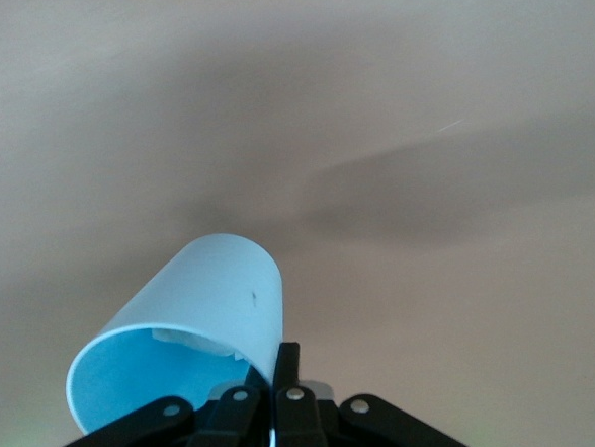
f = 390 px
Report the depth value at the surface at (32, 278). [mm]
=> 340 millimeters
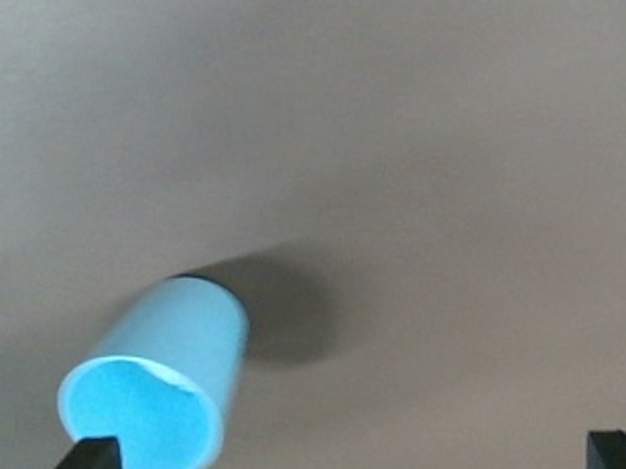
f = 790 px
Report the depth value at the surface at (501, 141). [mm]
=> 372 millimeters
